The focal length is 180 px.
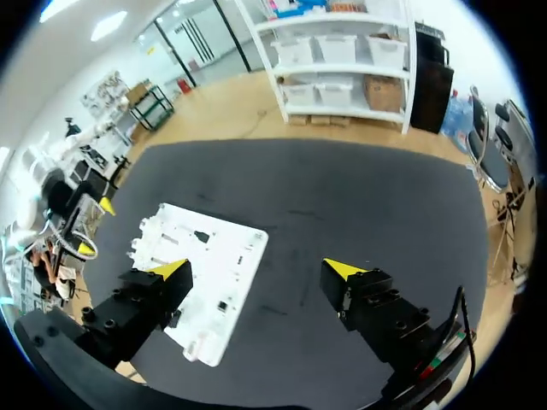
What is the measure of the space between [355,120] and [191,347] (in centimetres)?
168.1

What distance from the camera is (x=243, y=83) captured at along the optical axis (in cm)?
238.9

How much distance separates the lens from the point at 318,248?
255 millimetres

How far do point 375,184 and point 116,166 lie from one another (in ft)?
10.296

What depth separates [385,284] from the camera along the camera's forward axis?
63mm

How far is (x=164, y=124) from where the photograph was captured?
2.602 metres

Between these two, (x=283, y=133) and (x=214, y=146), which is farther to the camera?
(x=283, y=133)

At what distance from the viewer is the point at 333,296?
0.268 ft

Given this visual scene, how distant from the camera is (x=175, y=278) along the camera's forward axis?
0.260ft

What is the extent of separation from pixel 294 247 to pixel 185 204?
0.268 meters

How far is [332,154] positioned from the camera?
337mm

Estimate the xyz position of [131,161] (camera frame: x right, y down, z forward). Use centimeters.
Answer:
(-218.4, -62.6, 236.5)

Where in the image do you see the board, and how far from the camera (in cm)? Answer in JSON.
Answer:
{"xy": [214, 257], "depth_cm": 29.6}

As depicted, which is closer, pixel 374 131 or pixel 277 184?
pixel 277 184

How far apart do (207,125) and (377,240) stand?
2.126 metres

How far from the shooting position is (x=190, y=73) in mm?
2856

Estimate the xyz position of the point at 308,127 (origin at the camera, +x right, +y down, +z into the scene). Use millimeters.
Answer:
(376, -607, 1409)

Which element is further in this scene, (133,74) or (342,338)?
(133,74)
